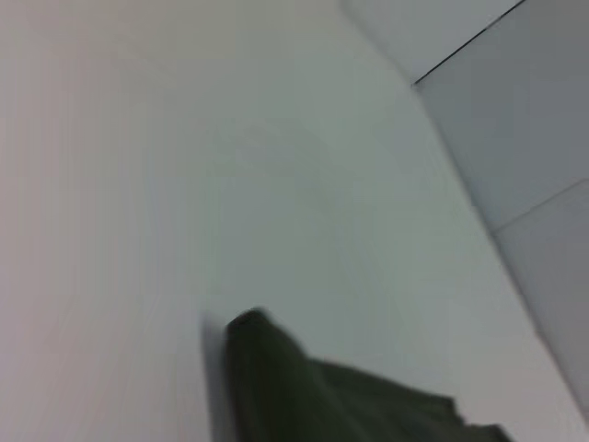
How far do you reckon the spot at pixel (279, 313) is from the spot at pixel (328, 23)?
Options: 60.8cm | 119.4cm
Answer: 60.8cm
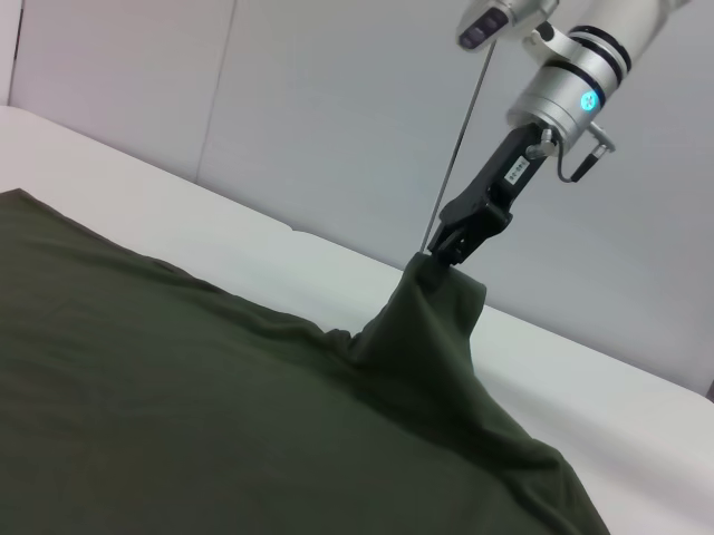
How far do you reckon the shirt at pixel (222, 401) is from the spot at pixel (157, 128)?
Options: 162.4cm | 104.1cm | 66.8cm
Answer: 66.8cm
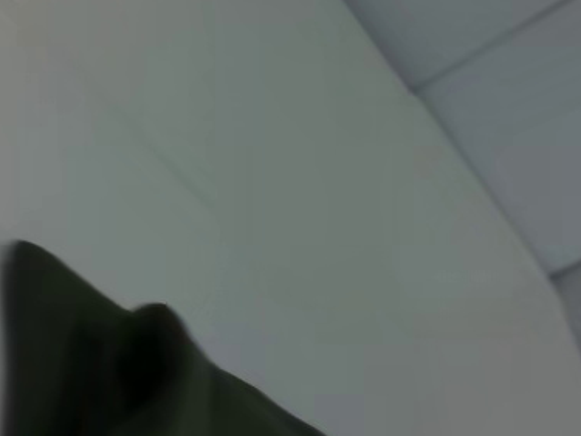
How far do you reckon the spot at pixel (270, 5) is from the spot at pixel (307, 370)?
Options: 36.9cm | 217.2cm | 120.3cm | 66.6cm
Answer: 36.9cm
